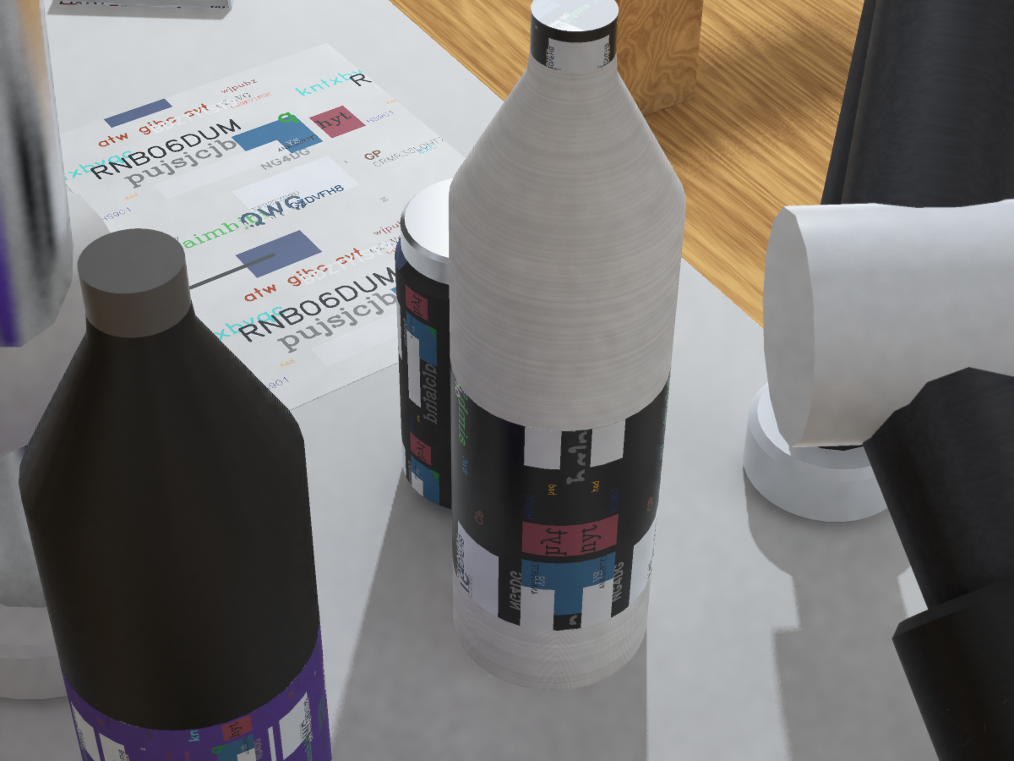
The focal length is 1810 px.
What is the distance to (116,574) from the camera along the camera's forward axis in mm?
532

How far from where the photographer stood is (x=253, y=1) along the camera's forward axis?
1.23 metres

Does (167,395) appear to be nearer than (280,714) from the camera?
Yes

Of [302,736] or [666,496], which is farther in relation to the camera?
[666,496]

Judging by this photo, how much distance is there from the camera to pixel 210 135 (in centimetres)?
110.9

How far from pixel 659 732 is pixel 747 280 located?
1.44 meters

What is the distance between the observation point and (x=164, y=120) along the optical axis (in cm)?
112.1

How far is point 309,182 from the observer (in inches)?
42.26

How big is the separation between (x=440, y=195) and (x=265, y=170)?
0.30 metres

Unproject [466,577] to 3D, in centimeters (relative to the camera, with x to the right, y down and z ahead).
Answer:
(-1.8, 8.4, 77.2)

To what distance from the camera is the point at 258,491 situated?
1.769ft

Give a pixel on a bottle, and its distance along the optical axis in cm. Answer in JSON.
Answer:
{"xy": [560, 361], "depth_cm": 66.4}

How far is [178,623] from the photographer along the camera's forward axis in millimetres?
546

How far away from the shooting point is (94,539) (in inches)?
20.82

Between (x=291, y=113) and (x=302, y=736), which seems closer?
(x=302, y=736)

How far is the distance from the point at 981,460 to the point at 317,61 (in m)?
0.81

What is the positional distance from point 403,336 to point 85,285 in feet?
1.06

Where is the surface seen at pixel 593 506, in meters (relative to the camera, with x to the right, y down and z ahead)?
(0.034, 0.050, 0.717)
